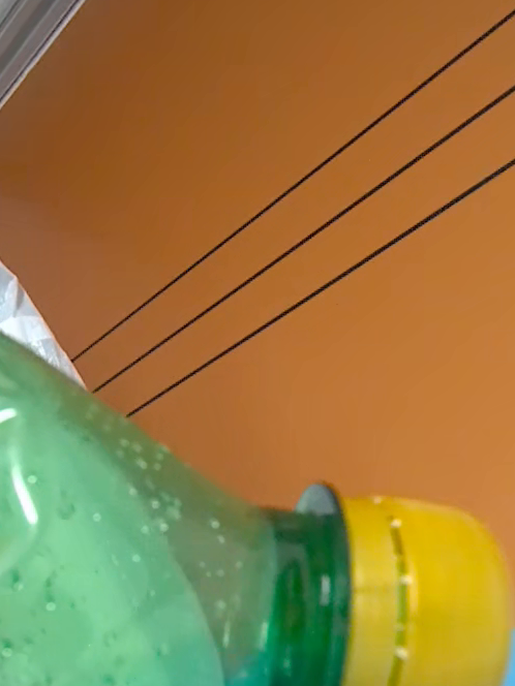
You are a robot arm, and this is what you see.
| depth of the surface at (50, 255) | 60 cm |
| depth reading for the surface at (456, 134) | 40 cm |
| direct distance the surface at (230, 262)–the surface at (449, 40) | 15 cm |
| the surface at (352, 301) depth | 40 cm |
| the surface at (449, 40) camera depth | 43 cm |
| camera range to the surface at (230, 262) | 47 cm |
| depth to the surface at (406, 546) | 8 cm |
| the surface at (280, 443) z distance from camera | 39 cm |
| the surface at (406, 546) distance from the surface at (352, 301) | 32 cm |
